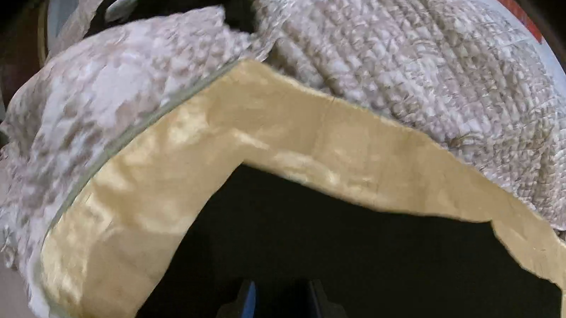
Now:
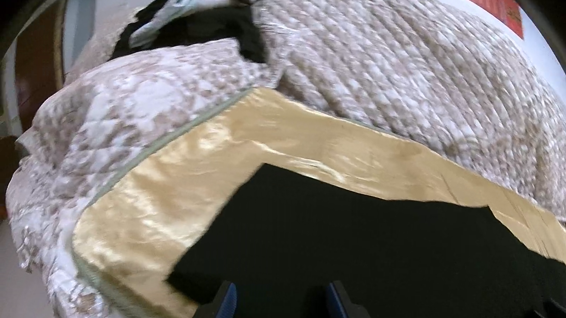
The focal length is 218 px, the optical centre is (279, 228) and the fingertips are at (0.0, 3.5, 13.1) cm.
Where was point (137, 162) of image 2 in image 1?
[100, 165]
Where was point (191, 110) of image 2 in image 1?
[162, 94]
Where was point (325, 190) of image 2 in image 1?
[313, 197]
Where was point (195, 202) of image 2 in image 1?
[162, 219]
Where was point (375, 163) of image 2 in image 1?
[372, 157]
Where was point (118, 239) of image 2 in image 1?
[81, 273]
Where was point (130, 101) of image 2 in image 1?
[87, 94]
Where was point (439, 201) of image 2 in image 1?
[439, 216]
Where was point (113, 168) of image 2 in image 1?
[76, 171]
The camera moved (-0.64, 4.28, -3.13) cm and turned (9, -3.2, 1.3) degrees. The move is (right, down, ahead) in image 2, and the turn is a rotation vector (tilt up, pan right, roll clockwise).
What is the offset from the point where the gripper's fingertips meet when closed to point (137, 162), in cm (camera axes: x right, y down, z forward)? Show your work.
Match in image 1: (100, 165)
Lens distortion: large, but it mostly cancels out here
Corrected for the turn = (100, 165) rotated by (-9, 3.2, -1.3) degrees = (123, 206)
Disparity in y = 206 - 162 = 44 px
Pixels from centre = 206 - 228 = -22 px
Depth = (focal length × move down - pixels from centre × move ahead) / disparity = (218 × 4.28 - (-22) × (-3.13)) / 44 = (933.04 - 68.86) / 44 = 864.18 / 44 = 19.6 cm
Right of the camera ≈ -15.7 cm
Down from the camera ≈ -7.3 cm
Offset = (right, down, depth) - fingertips = (-15.7, -7.3, 19.6) - (0.0, 3.5, 13.1) = (-15.7, -10.8, 6.5) cm
Would closing now pinch that exact spot? no
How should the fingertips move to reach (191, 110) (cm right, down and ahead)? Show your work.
Match in image 1: (162, 94)
Lens distortion: too large to triangulate
Depth ≈ 25.5 cm
Right of the camera ≈ -12.3 cm
Down from the camera ≈ -16.6 cm
Offset = (right, down, depth) - fingertips = (-12.3, -16.6, 25.5) - (0.0, 3.5, 13.1) = (-12.3, -20.1, 12.4) cm
Would closing now pinch that exact spot? no
